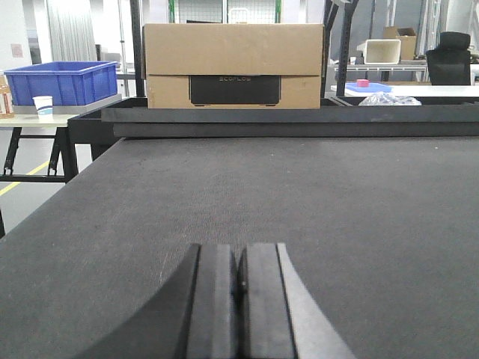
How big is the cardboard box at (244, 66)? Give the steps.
Physical span ~ 45.4 cm
Endpoints: (145, 66), (320, 66)
Span in pixels = 320 - 145 = 175 px
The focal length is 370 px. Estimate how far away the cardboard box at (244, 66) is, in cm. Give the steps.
Depth = focal length * physical span / span in pixels = 370 * 45.4 / 175 = 96.0 cm
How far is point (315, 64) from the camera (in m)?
0.946
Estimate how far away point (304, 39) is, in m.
0.931
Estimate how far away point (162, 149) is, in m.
0.877
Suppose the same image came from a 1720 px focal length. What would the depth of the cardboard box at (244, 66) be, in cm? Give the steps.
Depth = focal length * physical span / span in pixels = 1720 * 45.4 / 175 = 446.2 cm
